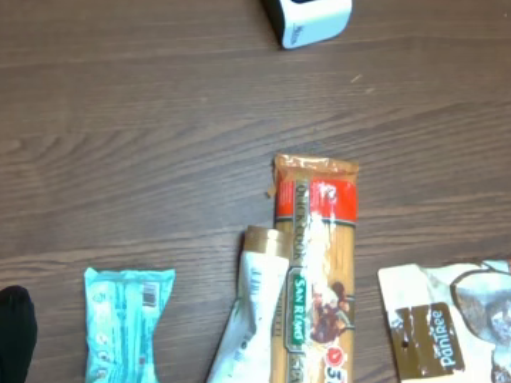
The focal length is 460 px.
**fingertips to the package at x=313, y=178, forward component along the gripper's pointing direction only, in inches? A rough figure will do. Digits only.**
15

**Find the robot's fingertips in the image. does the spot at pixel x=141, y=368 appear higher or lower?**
lower

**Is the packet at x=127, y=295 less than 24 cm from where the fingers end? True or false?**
false

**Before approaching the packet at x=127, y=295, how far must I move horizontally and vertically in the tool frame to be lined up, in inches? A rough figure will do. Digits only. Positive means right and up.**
[-5, -10]

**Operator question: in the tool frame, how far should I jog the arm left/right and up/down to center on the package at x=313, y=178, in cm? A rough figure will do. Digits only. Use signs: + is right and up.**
[+5, -18]

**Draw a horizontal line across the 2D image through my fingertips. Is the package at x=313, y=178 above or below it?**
above

